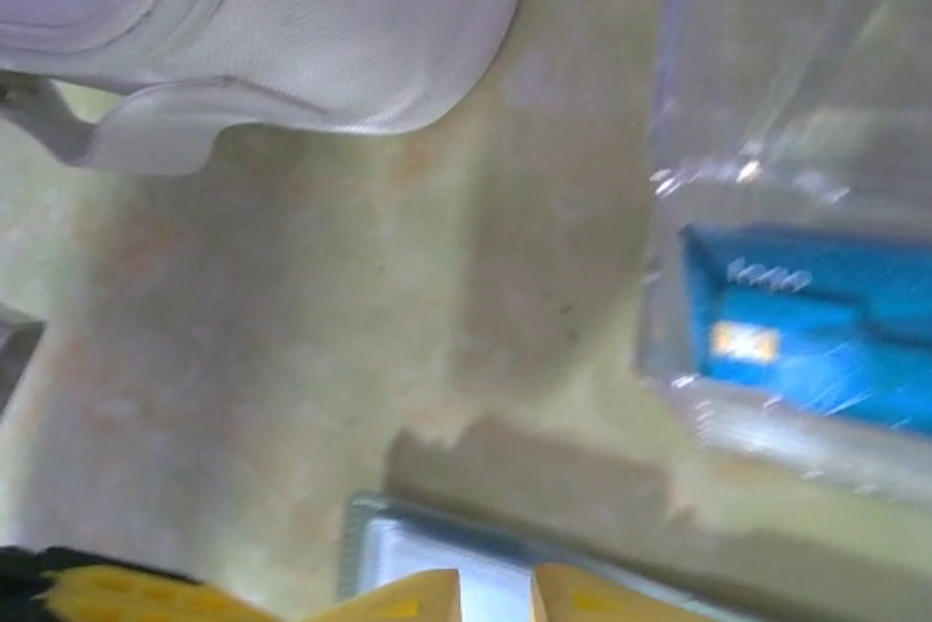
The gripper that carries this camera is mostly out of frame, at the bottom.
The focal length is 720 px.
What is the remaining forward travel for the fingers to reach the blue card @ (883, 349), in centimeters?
3.2 centimeters
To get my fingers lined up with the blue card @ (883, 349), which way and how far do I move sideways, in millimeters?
62 millimeters to the right
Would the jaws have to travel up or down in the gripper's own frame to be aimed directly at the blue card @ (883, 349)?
up
